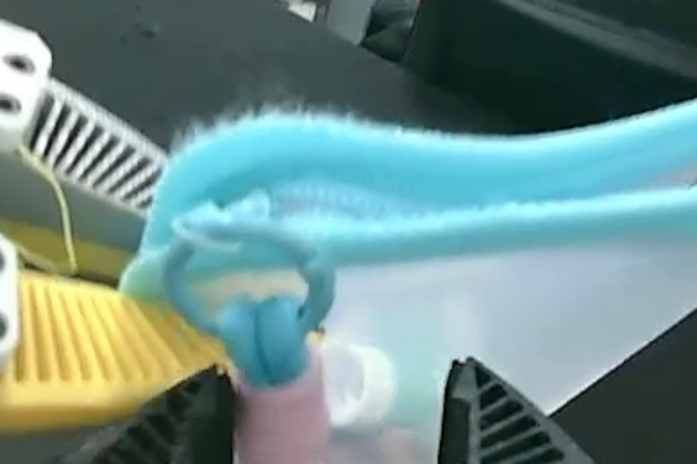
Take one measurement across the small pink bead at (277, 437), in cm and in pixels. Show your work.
Actual size: about 1.6 cm
Edges: (235, 437), (329, 437)
Size in the image = 329 - 235 = 94 px
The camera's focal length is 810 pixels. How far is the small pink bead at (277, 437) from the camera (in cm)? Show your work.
Distance from the camera = focal length * actual size / size in the image = 810 * 1.6 / 94 = 13.8 cm
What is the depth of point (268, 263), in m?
0.135
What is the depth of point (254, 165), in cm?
13.3
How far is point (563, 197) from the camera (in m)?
0.151
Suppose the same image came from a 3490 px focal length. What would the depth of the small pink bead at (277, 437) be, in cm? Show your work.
Distance from the camera = focal length * actual size / size in the image = 3490 * 1.6 / 94 = 59.4 cm
